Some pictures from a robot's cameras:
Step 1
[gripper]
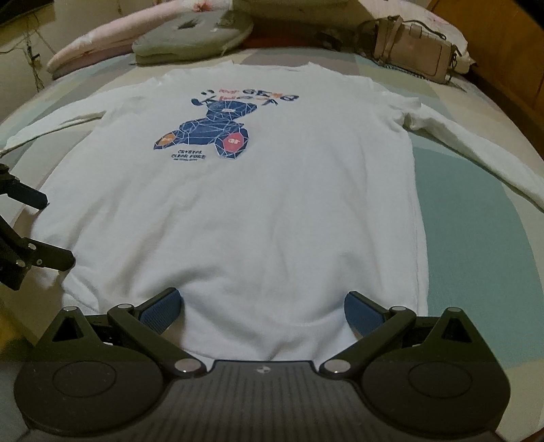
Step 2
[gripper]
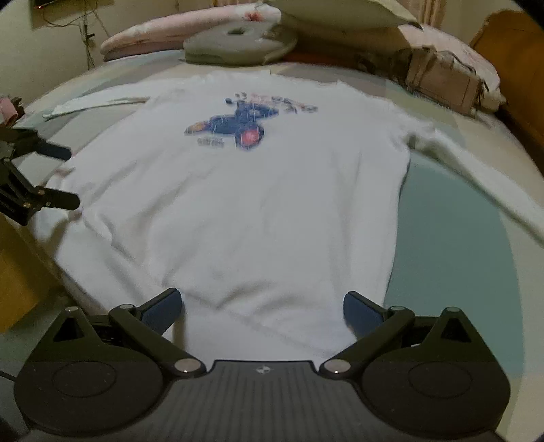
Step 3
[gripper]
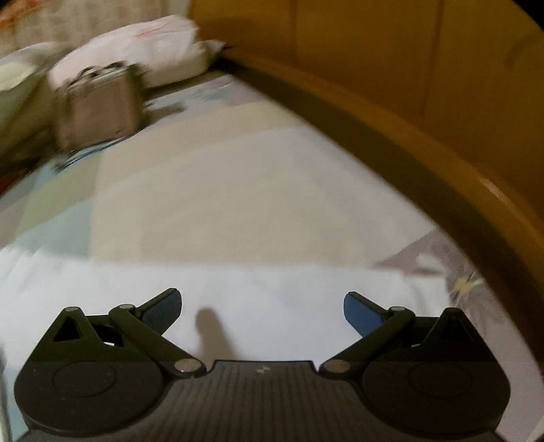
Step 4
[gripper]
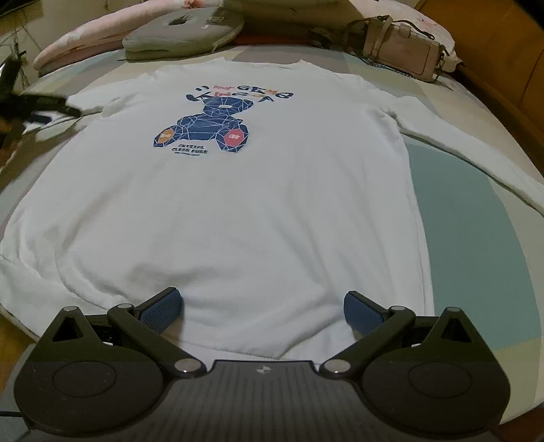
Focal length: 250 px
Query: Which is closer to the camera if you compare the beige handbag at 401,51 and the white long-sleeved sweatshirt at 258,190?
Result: the white long-sleeved sweatshirt
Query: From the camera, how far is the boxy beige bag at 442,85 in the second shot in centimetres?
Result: 44.7 cm
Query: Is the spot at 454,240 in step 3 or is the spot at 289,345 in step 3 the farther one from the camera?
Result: the spot at 454,240 in step 3
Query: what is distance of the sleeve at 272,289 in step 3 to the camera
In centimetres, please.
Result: 18.0 cm
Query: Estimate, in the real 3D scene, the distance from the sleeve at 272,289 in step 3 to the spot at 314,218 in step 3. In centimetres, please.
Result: 8.2 cm
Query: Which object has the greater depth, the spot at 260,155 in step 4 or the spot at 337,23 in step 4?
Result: the spot at 337,23 in step 4
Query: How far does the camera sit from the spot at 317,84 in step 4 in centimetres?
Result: 34.0 cm
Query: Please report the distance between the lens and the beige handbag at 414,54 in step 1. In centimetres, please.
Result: 42.9 cm
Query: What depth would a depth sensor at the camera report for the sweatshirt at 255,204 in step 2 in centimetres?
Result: 20.8 cm
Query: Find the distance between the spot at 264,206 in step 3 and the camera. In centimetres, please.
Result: 24.3 cm
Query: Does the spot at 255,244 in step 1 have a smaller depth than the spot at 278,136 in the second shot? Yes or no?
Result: yes
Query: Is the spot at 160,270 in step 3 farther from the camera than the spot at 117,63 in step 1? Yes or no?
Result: no
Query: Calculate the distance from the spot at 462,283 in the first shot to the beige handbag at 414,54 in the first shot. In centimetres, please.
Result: 61.1 cm
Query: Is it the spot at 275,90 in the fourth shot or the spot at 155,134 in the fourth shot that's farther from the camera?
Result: the spot at 275,90 in the fourth shot
